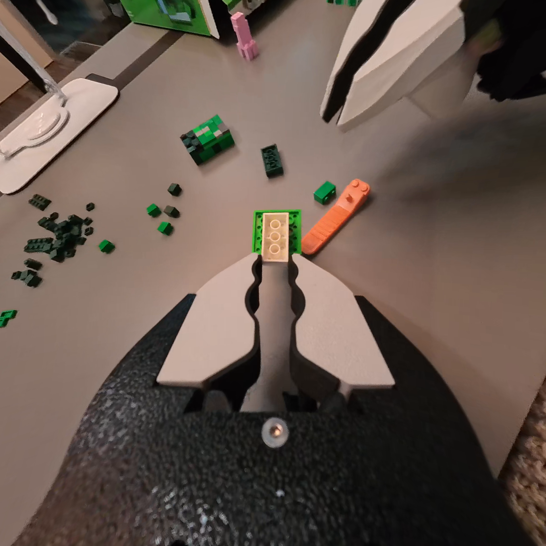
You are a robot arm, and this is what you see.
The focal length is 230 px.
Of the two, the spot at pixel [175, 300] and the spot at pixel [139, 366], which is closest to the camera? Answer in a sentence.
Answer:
Looking at the spot at pixel [175, 300] and the spot at pixel [139, 366], the camera sits closer to the spot at pixel [139, 366].
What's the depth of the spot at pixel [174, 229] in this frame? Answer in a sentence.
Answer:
The camera is separated from the spot at pixel [174, 229] by 223 mm.
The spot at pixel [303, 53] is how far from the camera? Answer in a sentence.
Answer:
The camera sees the spot at pixel [303, 53] at a depth of 282 mm.
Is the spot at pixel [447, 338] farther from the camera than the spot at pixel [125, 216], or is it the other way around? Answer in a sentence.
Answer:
Between the spot at pixel [447, 338] and the spot at pixel [125, 216], the greater distance from the camera belongs to the spot at pixel [125, 216].
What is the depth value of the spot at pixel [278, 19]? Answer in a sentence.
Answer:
The spot at pixel [278, 19] sits 327 mm from the camera.
